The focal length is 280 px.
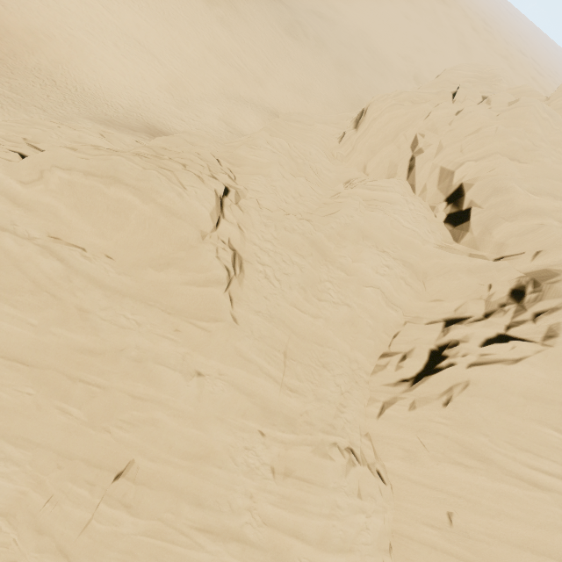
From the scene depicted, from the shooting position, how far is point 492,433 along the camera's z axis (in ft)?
37.7

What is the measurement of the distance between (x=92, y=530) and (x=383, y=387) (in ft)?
44.5

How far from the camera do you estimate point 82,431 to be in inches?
507

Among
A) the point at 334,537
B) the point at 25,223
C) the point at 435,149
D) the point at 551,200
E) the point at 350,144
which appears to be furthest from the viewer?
the point at 350,144

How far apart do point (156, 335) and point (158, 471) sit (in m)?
5.28

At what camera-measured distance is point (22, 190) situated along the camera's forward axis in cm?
1205

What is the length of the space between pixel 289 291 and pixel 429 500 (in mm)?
11000

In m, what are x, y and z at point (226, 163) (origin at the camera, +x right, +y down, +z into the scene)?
(-3.29, -7.13, 17.09)

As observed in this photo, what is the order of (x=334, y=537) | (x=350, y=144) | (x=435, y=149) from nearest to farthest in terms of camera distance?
1. (x=334, y=537)
2. (x=435, y=149)
3. (x=350, y=144)

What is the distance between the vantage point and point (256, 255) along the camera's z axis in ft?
43.8

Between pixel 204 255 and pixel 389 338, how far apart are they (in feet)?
37.1

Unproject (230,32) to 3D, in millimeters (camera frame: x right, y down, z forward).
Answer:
(-6761, -33333, 37625)

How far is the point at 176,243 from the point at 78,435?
10132mm

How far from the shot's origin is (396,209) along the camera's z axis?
1725cm

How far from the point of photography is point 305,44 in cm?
4906

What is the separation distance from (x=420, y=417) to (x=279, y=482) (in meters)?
6.70

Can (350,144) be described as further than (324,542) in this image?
Yes

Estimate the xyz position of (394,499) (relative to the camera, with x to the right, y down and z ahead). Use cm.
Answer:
(531, 1020, 1313)

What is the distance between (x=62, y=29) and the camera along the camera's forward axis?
2741 cm

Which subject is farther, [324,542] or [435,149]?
[435,149]

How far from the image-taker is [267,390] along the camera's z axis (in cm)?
1154

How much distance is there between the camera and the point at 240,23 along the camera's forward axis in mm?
39281

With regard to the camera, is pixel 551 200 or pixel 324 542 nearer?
pixel 324 542
